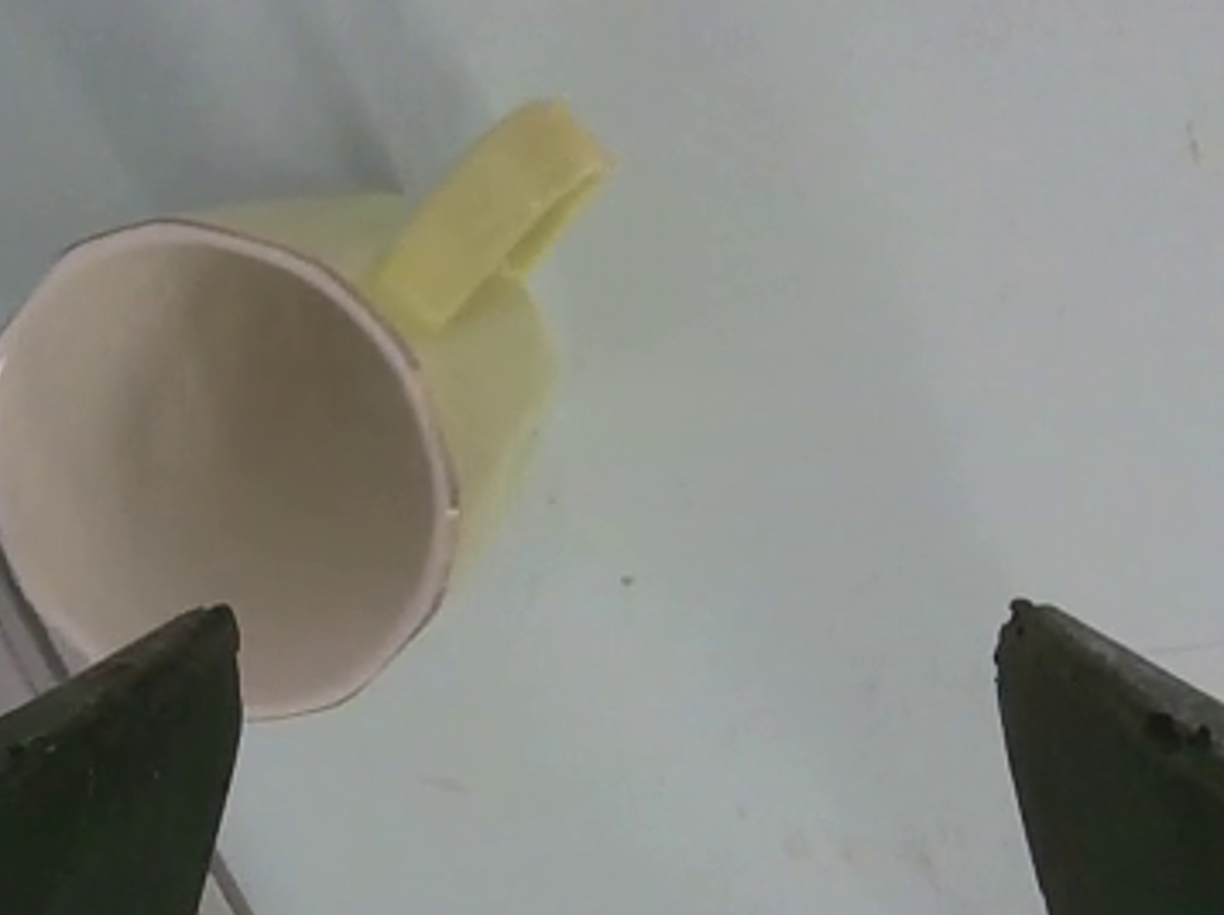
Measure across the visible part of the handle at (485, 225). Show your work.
Real size ≈ 4.3 cm
Opposite edges: (402, 323), (574, 122)
Size in pixels = √((574 − 402)² + (323 − 122)²) = 265 px
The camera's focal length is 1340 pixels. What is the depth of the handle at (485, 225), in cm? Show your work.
Distance = focal length × real size ÷ size in pixels = 1340 × 4.3 ÷ 265 = 21.7 cm
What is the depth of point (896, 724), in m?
0.331
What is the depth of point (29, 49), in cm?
31.6
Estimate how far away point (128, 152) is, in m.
0.319
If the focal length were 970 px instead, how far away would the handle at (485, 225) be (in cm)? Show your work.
Distance = focal length × real size ÷ size in pixels = 970 × 4.3 ÷ 265 = 15.7 cm
